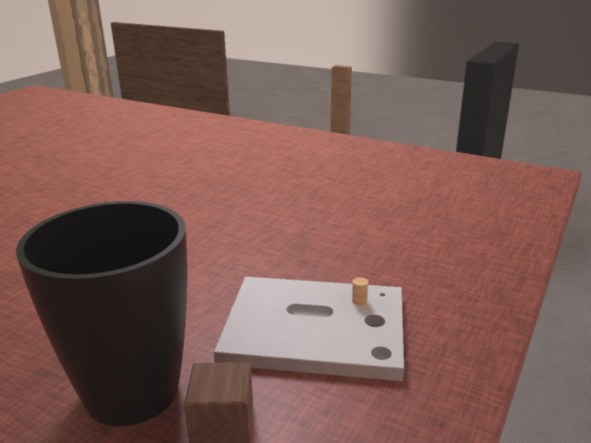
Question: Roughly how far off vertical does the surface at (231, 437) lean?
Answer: Around 0°.

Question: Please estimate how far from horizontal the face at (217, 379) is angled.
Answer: Around 0°.

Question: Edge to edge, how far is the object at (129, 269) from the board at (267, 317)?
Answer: Around 2.7 cm.

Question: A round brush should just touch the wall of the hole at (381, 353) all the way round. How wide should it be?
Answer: Around 1.5 cm.

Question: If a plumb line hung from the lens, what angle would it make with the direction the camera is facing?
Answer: Around 63°.

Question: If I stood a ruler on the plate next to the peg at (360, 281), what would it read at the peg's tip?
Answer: Around 2.0 cm.

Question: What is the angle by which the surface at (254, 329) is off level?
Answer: Around 0°.

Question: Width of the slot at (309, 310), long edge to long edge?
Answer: Around 1.6 cm.

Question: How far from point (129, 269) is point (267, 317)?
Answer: Around 17.4 cm.

